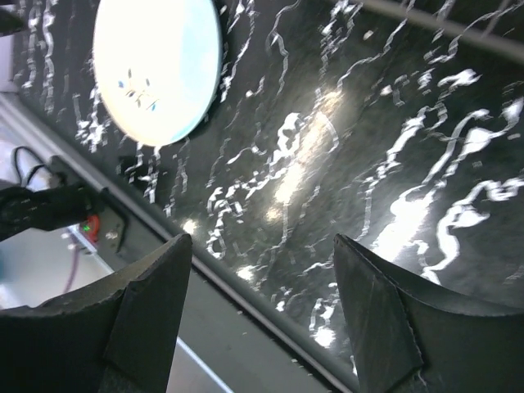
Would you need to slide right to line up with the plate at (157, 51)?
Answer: nope
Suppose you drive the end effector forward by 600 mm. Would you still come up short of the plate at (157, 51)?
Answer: nope
